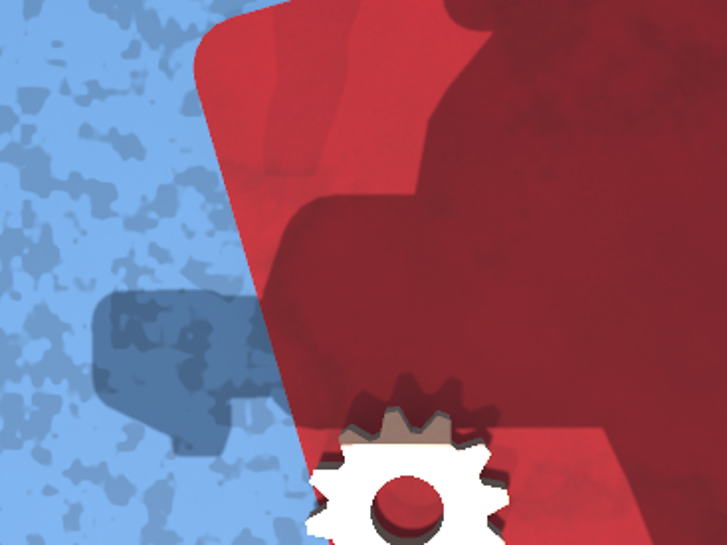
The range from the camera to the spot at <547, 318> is twenty-one centimetres.
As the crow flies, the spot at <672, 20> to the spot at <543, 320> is six centimetres.
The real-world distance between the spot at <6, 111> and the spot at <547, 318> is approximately twelve centimetres.
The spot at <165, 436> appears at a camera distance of twenty-one centimetres.
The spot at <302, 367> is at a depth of twenty-one centimetres.
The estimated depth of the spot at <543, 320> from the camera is twenty-one centimetres.
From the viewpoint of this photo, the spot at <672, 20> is twenty centimetres away.
